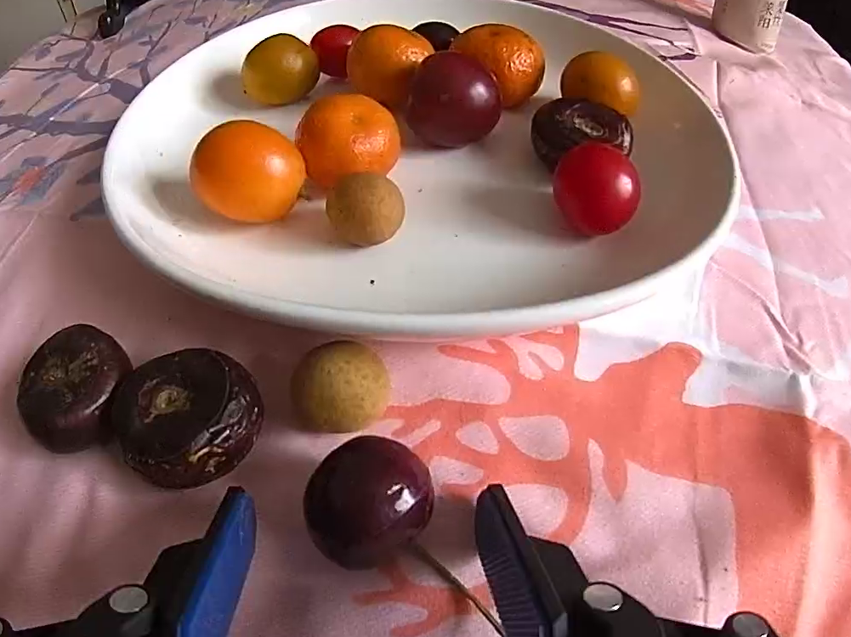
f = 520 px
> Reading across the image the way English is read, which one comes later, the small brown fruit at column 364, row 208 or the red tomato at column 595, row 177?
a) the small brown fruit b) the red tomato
b
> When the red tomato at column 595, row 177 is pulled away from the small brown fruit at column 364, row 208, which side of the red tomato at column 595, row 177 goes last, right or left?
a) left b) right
a
